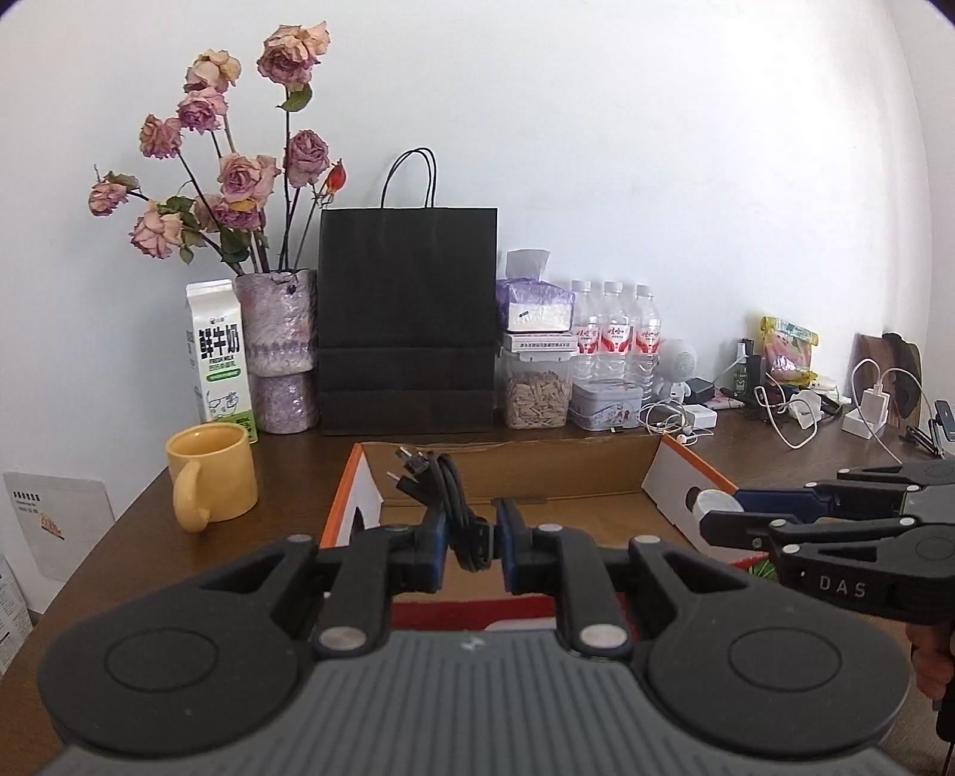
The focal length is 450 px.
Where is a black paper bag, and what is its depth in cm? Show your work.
Location: (409, 317)
Edges: (317, 321), (498, 321)
Size in the image = 498 − 317 = 181 px
Actual size ≈ 25.6 cm
Depth = focal length × actual size / size in the image = 450 × 25.6 / 181 = 63.6 cm
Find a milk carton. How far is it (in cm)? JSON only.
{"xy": [218, 359], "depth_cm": 52.8}
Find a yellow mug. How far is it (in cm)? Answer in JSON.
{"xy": [209, 475], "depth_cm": 37.1}
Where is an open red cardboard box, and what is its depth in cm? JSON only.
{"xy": [502, 463], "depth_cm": 44.9}
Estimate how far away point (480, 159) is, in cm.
66.0
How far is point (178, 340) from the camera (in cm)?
65.7
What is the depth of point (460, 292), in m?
0.61
